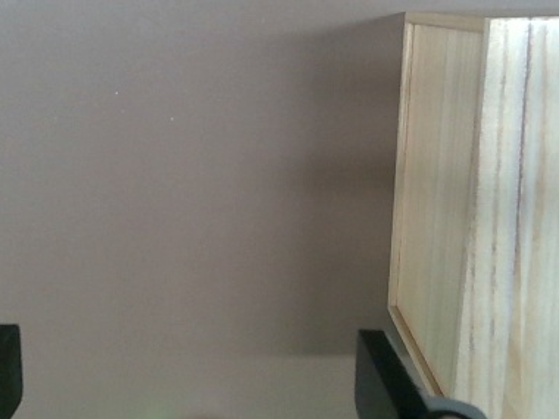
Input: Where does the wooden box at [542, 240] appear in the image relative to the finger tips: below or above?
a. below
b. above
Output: b
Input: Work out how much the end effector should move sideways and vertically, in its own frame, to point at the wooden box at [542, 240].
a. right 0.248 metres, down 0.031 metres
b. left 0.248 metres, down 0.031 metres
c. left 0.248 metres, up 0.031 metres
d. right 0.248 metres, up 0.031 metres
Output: a
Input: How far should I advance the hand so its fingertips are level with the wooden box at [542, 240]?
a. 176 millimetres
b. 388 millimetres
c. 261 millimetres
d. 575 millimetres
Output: c
